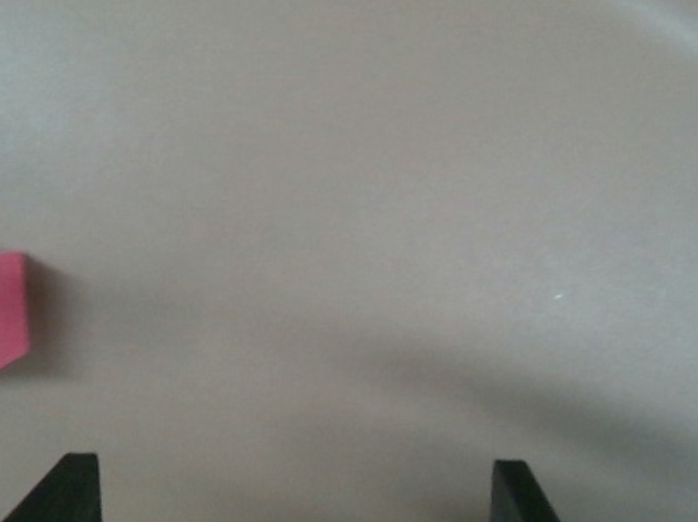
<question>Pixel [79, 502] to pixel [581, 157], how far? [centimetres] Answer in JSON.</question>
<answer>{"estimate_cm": 36.1}</answer>
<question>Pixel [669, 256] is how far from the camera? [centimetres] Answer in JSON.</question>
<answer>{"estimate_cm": 42.7}</answer>
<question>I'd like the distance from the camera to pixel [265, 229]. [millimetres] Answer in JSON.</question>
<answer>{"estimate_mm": 394}</answer>
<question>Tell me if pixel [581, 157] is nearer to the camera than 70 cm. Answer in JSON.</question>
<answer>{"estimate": true}</answer>
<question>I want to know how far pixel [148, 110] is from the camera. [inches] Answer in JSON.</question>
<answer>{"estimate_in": 15.0}</answer>
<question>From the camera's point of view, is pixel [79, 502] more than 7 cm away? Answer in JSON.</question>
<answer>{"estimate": true}</answer>
